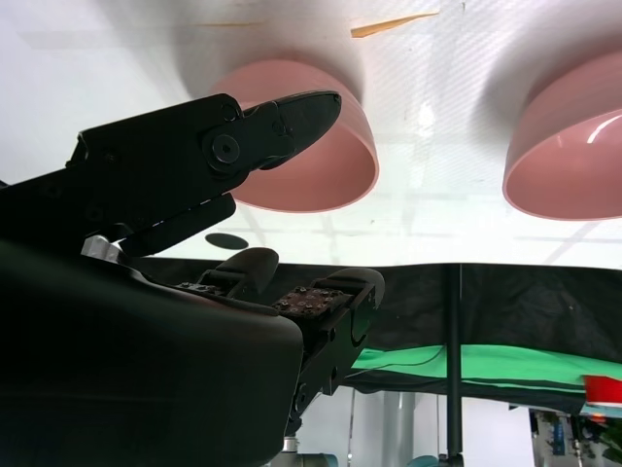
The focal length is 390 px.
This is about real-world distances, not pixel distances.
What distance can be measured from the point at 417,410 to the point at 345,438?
0.35 m

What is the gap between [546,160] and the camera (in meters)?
0.26

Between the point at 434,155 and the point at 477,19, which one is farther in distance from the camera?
the point at 434,155

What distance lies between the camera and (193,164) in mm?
85

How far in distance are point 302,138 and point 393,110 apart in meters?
0.17

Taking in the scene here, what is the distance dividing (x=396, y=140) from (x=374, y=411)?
1735 millimetres

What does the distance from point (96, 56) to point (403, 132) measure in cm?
21.0

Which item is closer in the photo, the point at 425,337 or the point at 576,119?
the point at 576,119

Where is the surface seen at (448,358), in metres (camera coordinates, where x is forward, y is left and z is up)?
(0.782, -0.276, -0.251)

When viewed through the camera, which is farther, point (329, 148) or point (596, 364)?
point (596, 364)

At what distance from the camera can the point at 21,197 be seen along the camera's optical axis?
6.3cm

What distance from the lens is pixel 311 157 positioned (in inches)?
10.87

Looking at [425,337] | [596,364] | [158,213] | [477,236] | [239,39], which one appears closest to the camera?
[158,213]

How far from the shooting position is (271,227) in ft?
1.50

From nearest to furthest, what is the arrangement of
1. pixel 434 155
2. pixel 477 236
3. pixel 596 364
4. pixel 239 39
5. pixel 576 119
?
pixel 576 119 < pixel 239 39 < pixel 434 155 < pixel 477 236 < pixel 596 364

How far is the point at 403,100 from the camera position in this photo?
0.25 metres

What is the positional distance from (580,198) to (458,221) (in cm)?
15.1

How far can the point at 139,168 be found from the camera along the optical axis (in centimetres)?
7.7

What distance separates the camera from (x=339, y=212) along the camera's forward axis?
41.1 centimetres

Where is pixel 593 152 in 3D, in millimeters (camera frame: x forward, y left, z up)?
(260, -192, 58)

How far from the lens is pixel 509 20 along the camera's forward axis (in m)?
0.20

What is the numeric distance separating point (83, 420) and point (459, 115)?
0.886ft

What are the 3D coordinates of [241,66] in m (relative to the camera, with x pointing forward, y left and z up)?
(0.236, 0.045, 0.105)
